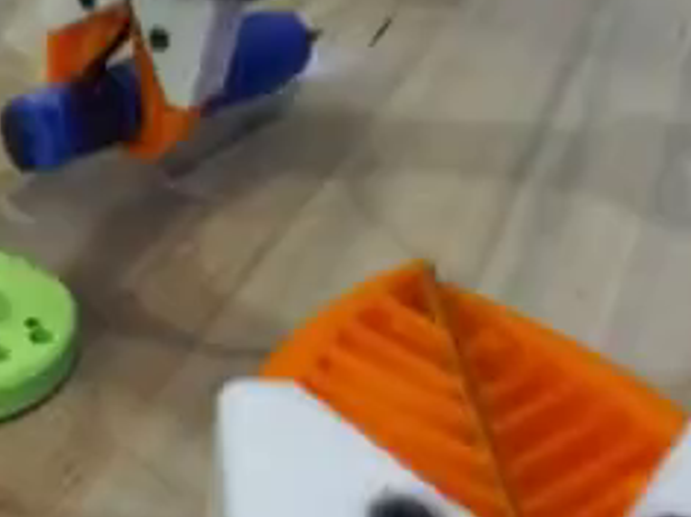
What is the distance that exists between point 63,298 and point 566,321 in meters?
0.212

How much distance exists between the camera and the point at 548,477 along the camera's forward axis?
136mm

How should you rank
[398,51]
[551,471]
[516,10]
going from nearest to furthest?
[551,471] < [398,51] < [516,10]

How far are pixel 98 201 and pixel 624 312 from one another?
9.58 inches

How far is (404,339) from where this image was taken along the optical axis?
15.7 cm

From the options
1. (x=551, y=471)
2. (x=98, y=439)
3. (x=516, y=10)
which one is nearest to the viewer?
(x=551, y=471)

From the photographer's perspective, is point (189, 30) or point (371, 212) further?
point (371, 212)

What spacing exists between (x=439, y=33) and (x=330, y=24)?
70 mm

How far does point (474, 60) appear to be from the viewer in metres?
0.679

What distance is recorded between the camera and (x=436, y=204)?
539 millimetres

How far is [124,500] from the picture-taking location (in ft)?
1.189

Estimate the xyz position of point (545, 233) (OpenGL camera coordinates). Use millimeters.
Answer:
(92, 12, -530)

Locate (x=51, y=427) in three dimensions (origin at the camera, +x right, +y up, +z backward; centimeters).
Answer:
(-10.8, -6.3, -38.4)

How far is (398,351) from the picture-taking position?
15.4 centimetres

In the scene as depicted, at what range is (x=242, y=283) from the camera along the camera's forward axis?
47.0 cm

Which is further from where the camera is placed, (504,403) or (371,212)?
(371,212)

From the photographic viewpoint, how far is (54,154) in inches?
18.26

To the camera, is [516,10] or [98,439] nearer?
[98,439]

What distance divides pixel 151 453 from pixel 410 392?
0.830 ft

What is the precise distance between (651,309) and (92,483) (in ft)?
0.838

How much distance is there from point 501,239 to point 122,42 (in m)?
0.200

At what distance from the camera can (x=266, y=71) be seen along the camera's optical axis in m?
0.566

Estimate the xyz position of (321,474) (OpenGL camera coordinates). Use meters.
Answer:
(-0.003, -0.025, -0.123)
